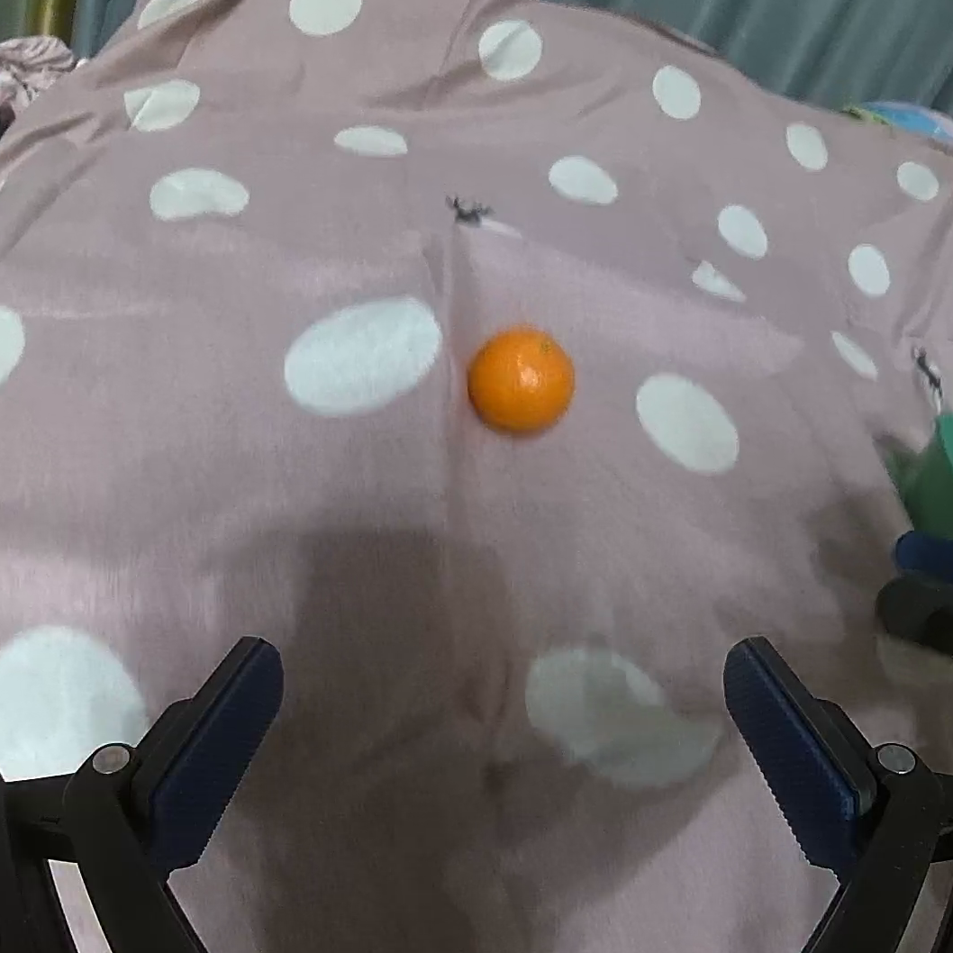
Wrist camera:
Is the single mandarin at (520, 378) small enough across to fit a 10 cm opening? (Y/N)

Y

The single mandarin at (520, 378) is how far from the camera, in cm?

Approx. 22.4 cm

